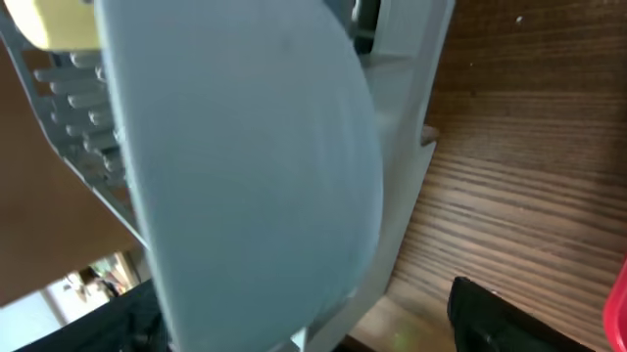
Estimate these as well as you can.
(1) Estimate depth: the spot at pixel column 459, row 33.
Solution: Depth: 15.6 cm.
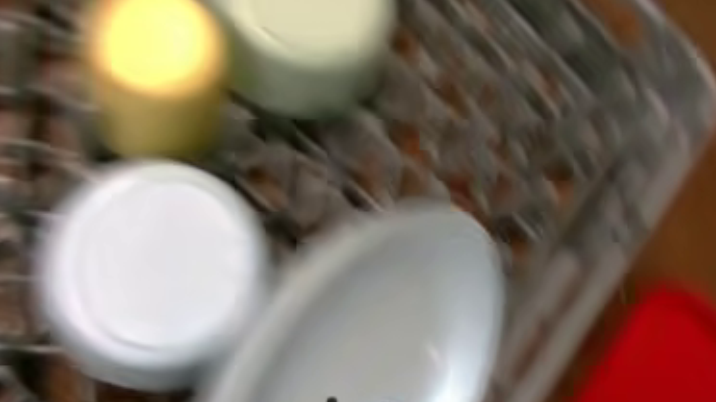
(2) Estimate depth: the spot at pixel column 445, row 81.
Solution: Depth: 46.0 cm.
